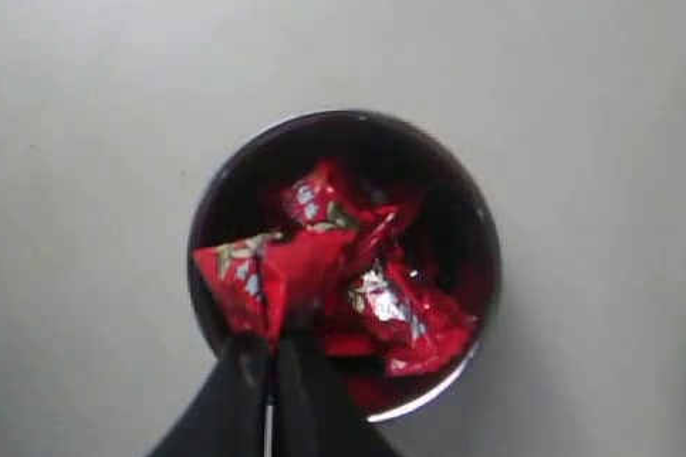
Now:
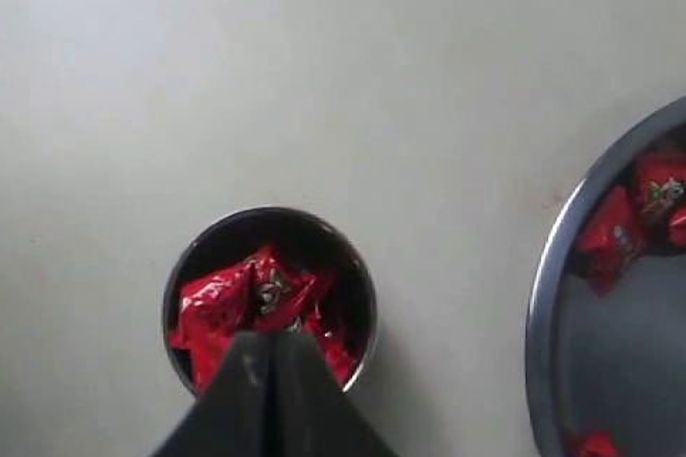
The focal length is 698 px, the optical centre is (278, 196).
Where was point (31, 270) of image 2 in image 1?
[31, 184]
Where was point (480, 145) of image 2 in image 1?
[631, 8]
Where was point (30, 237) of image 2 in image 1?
[27, 142]
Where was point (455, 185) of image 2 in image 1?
[591, 66]
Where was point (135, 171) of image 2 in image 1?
[155, 54]
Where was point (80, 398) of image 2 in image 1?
[97, 341]
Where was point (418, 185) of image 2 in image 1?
[538, 67]
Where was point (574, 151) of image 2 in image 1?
out of view
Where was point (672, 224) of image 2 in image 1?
out of view
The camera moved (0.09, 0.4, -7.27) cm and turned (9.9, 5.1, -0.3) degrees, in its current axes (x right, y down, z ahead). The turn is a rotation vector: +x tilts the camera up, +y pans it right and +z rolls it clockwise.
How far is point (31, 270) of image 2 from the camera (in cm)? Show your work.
Same point in image 1: (31, 184)
Lens distortion: small
Corrected for the turn = (31, 184) rotated by (-9.9, -5.1, 0.3) degrees = (-45, 306)
Parallax in x = -45 - 31 = -76 px
Pixels from centre = -45 - 278 = -323 px
Depth = (focal length · move right - pixels from centre · move ahead) / parallax = (698 · 0.09 - (-323) · (-7.27)) / (-76) = (62.82 - 2348.21) / (-76) = -2285.39 / (-76) = 30.1 cm
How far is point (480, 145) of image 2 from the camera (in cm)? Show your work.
Same point in image 1: (631, 8)
Lens distortion: small
Corrected for the turn = (631, 8) rotated by (-9.9, -5.1, 0.3) degrees = (548, 139)
Parallax in x = 548 - 480 = 68 px
Pixels from centre = 548 - 278 = 270 px
Depth = (focal length · move right - pixels from centre · move ahead) / parallax = (698 · 0.09 - 270 · (-7.27)) / 68 = (62.82 - (-1962.9)) / 68 = 2025.72 / 68 = 29.8 cm
